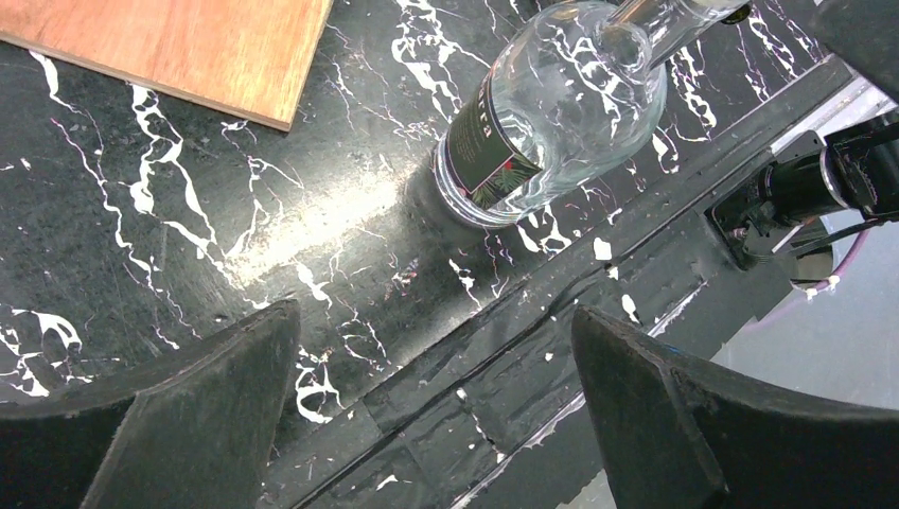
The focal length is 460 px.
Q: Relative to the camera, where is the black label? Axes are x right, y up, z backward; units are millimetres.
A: (30, 53, -276)
